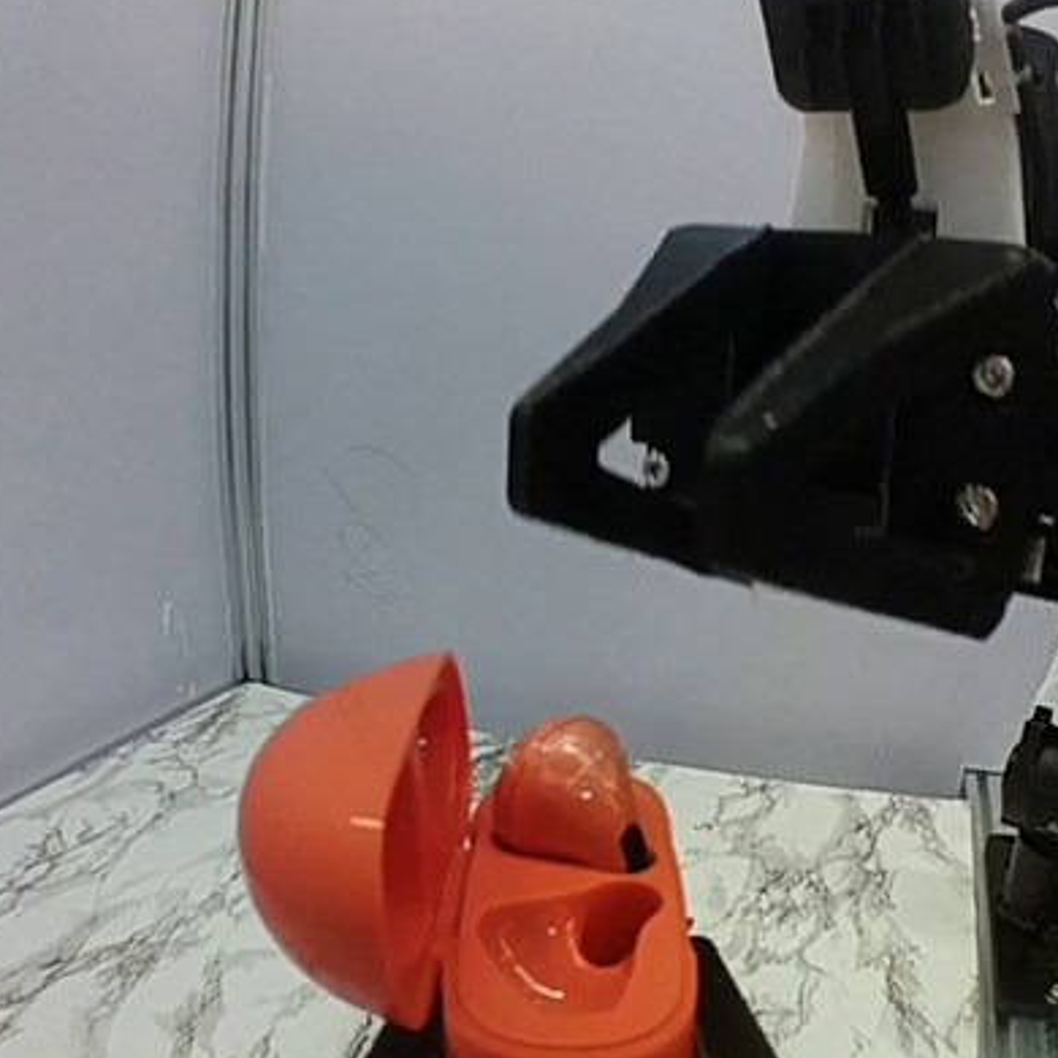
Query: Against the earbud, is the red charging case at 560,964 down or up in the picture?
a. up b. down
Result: b
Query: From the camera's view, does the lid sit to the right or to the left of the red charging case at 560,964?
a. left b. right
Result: a
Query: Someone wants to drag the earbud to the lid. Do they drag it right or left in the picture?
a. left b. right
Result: a
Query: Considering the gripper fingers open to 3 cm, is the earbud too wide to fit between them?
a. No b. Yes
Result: a
